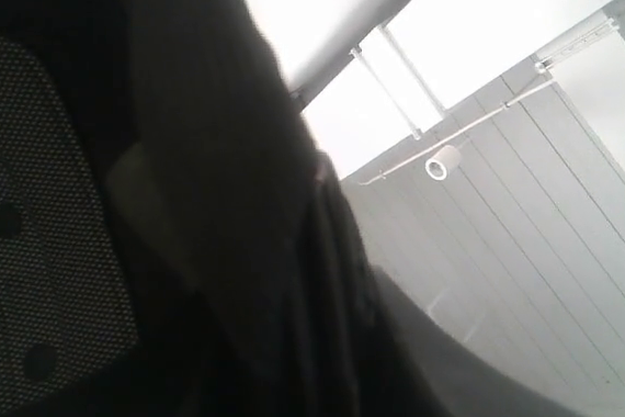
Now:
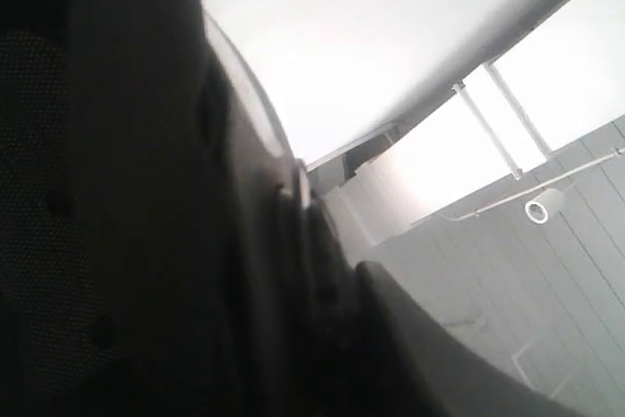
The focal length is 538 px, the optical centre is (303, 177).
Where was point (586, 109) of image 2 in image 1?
[474, 65]
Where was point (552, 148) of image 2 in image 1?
[445, 106]
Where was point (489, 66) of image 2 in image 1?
[383, 28]
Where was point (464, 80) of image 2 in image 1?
[360, 44]
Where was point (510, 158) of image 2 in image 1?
[408, 119]
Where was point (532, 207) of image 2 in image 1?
[431, 165]
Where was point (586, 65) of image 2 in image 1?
[471, 23]
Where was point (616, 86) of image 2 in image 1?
[500, 41]
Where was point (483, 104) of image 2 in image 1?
[380, 68]
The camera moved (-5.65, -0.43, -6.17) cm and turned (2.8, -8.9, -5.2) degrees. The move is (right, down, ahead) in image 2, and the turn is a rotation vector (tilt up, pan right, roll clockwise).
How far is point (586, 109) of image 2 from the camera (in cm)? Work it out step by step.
Same point in image 1: (474, 65)
Lens distortion: small
Without the rotation = (474, 65) rotated by (-2.8, 8.9, 5.2) degrees = (579, 106)
Disparity in x = 579 - 586 = -7 px, too small to triangulate
Depth: about 287.1 cm
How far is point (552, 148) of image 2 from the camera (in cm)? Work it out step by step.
Same point in image 1: (445, 106)
Lens distortion: small
Without the rotation = (445, 106) rotated by (-2.8, 8.9, 5.2) degrees = (543, 147)
Disparity in x = 543 - 552 = -9 px, too small to triangulate
Depth: about 319.7 cm
